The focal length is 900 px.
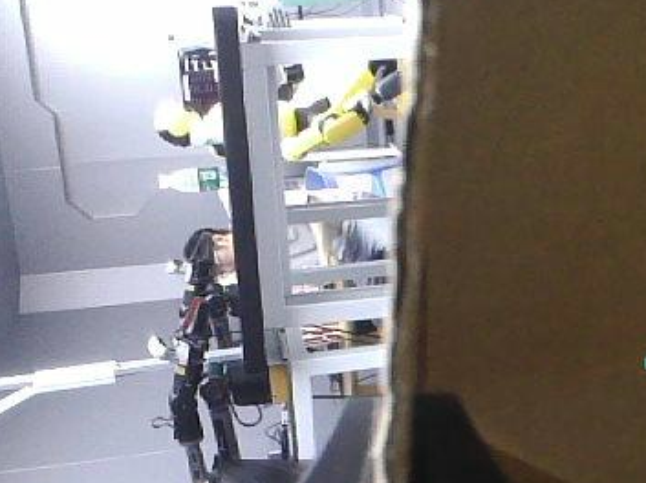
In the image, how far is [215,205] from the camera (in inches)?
213.70

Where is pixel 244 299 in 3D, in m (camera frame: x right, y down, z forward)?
(-0.164, 0.121, 1.923)

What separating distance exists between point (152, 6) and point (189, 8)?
0.639 feet

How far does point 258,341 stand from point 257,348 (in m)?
0.017

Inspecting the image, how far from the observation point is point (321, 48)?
186.7 centimetres

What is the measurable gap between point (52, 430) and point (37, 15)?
2.211m

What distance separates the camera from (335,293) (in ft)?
6.816

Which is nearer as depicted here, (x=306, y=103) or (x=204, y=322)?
(x=204, y=322)

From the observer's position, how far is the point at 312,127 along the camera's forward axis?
3.402 metres

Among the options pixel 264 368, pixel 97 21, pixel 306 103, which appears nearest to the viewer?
pixel 264 368

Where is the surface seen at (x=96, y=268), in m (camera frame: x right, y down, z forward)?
(-1.333, 0.155, 5.497)

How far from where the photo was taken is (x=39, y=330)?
5.331m

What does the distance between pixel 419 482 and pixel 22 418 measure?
4.715 meters

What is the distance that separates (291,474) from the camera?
1.963 metres

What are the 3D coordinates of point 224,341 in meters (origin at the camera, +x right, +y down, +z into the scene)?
(-0.234, 0.239, 2.195)

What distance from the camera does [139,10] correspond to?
16.538 feet

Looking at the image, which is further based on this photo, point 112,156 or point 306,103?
point 112,156

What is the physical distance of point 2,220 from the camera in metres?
5.327

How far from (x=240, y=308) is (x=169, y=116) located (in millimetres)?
1777

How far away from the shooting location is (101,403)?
15.033 ft

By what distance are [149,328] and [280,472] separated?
3411 mm

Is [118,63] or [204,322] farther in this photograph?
[118,63]

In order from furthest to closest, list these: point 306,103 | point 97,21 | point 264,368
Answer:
point 97,21 > point 306,103 > point 264,368
